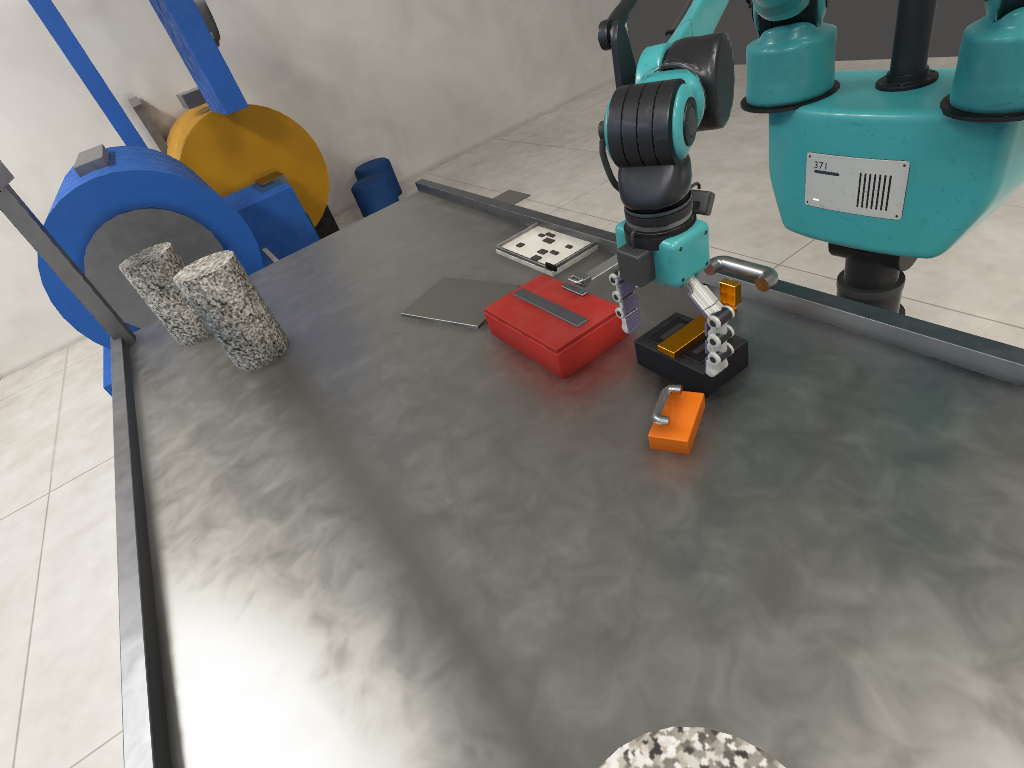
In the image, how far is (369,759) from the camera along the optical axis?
52.0 centimetres

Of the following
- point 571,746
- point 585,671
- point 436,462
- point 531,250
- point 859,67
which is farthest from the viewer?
point 859,67

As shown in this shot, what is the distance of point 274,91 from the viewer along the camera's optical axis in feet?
14.029

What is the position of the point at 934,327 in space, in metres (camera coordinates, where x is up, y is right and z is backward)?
(0.071, 0.533, -0.702)

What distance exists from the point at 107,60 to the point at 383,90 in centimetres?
191.7

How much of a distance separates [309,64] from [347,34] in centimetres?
39.3

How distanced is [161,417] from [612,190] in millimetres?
3147

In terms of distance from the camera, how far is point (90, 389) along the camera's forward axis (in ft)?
11.420

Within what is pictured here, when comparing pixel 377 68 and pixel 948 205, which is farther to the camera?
pixel 377 68

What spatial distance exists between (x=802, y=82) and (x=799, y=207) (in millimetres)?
224

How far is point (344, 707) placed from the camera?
0.565 m

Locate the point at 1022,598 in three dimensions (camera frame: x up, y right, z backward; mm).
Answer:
(-183, 436, -475)

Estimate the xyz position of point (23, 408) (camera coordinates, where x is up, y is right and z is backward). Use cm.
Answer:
(-15.6, -310.6, -353.9)

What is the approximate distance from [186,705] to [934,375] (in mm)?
954

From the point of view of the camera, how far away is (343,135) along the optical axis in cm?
466.6

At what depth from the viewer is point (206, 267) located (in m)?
1.093

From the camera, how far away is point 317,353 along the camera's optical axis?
1.166m

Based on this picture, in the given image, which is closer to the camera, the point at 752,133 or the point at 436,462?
the point at 436,462

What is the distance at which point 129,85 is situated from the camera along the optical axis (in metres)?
3.805

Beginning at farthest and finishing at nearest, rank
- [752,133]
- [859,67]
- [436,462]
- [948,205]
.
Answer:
[859,67] > [752,133] > [948,205] > [436,462]

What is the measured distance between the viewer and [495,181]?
4427 millimetres

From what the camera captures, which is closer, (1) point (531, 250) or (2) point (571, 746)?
(2) point (571, 746)

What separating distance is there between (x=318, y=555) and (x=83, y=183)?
1.761 metres
